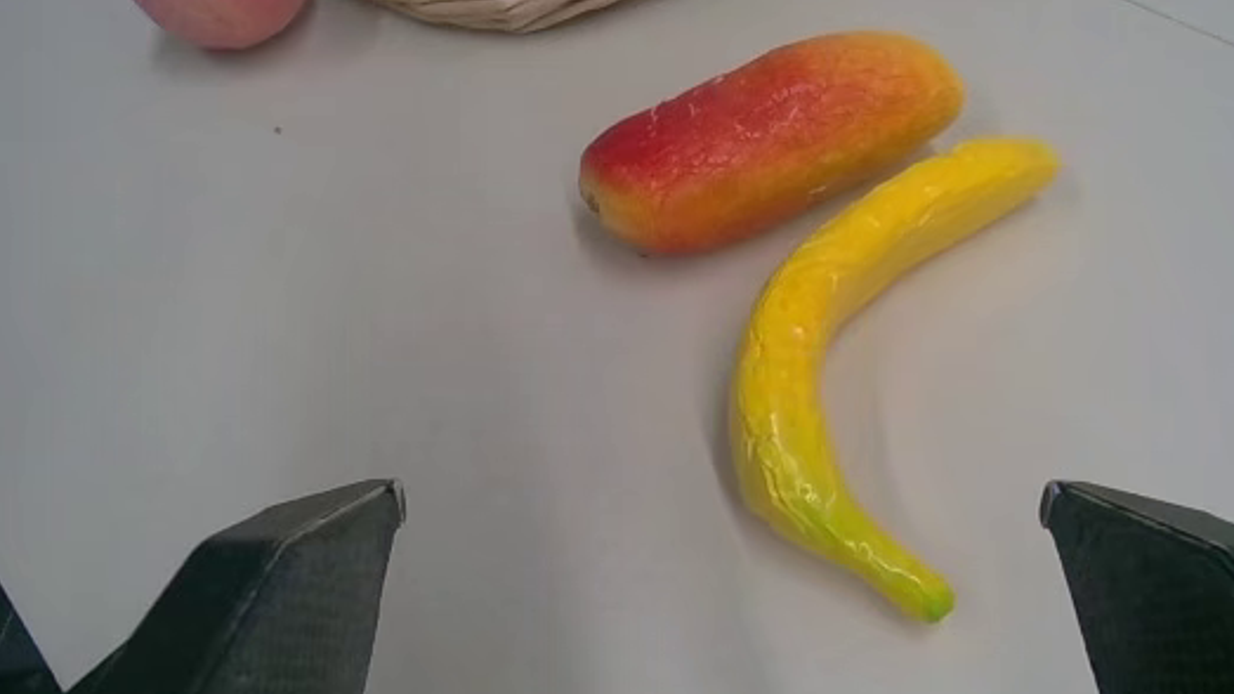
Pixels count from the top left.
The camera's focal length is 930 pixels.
the mango est. width	2 in
